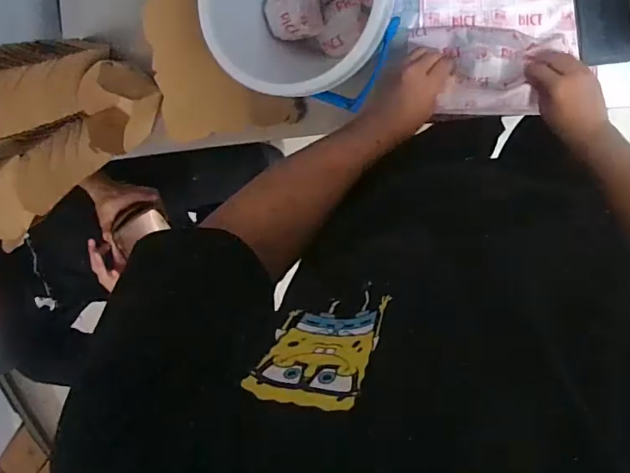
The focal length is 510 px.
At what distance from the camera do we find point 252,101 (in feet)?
2.502

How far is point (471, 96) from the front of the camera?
2.177 feet

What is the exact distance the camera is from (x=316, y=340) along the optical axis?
0.935 feet

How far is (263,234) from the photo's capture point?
1.634 feet

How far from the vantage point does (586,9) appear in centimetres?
57.6

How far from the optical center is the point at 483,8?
629 millimetres

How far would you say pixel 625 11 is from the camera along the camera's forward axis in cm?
55.4
